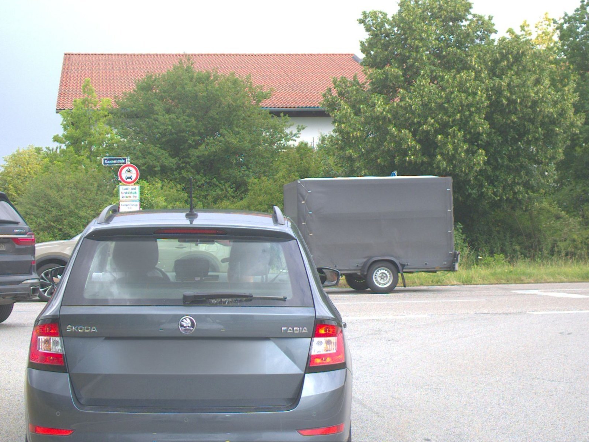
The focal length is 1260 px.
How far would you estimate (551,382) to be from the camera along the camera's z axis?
1075 cm

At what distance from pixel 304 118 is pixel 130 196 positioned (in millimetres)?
18307

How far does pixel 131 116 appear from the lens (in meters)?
43.4

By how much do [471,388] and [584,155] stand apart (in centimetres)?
3619

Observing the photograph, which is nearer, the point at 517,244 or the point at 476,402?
the point at 476,402

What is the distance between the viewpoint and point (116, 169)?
42.0 meters

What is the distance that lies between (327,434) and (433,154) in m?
31.0

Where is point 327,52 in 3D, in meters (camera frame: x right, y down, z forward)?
(1.74, -8.76, 66.03)

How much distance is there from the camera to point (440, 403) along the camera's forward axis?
9.57 metres

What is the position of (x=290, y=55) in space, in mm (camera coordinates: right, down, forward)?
(-204, -8590, 65770)

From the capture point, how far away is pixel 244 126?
42.6 metres

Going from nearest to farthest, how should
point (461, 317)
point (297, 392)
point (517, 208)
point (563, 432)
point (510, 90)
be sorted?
1. point (297, 392)
2. point (563, 432)
3. point (461, 317)
4. point (510, 90)
5. point (517, 208)

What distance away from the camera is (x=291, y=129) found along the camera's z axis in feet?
145

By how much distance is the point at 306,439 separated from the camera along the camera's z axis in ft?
18.7

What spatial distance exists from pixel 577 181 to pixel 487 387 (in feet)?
121

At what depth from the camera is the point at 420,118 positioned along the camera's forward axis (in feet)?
117

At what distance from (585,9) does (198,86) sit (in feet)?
48.3

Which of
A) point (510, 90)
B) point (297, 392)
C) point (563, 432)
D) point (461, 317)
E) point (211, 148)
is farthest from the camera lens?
point (211, 148)

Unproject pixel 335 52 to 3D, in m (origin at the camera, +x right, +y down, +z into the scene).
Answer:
(2.16, -8.78, 66.16)

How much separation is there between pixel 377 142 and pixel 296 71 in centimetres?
2520

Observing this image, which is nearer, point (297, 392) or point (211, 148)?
point (297, 392)

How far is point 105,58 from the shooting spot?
207 feet
